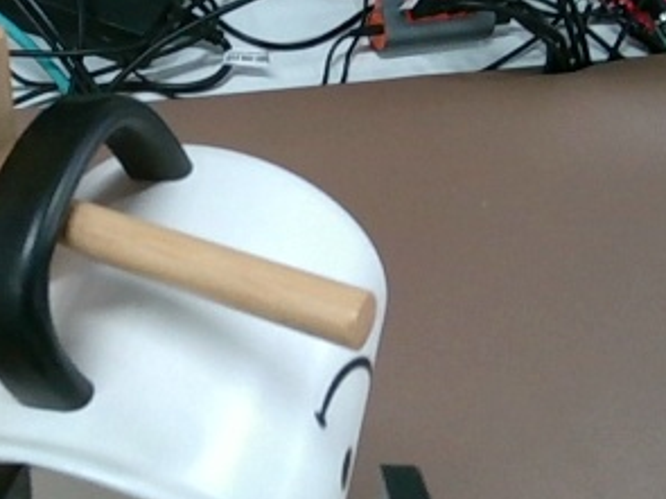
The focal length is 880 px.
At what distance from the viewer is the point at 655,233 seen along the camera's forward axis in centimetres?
61.1

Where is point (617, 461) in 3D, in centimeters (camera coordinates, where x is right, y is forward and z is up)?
(15.9, 51.6, -11.9)

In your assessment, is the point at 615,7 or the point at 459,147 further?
the point at 615,7

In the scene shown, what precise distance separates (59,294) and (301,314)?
61 mm

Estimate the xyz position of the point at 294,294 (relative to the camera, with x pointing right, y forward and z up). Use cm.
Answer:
(-0.6, 13.8, -0.7)

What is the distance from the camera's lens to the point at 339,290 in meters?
0.138

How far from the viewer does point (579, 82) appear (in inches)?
26.46

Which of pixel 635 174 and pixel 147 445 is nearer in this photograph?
pixel 147 445

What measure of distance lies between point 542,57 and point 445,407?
0.315m

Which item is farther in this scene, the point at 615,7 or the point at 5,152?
the point at 615,7

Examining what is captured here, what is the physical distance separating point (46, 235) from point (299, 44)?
0.523 metres

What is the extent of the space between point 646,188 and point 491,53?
15.4 centimetres

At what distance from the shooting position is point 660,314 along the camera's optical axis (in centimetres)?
57.6

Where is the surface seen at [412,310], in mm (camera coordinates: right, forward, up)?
(46, 536, -36)

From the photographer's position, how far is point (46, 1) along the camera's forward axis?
0.561 metres

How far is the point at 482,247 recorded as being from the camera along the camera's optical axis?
57.3cm

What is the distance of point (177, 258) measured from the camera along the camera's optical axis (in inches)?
5.77

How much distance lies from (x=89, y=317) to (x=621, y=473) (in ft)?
1.370

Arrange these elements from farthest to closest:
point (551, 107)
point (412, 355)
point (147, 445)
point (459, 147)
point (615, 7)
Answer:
point (615, 7), point (551, 107), point (459, 147), point (412, 355), point (147, 445)

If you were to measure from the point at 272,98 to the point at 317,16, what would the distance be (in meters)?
0.102

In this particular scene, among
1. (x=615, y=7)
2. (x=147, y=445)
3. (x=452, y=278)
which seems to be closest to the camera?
(x=147, y=445)

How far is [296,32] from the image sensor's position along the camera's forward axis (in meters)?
0.649

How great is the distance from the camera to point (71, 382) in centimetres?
15.3
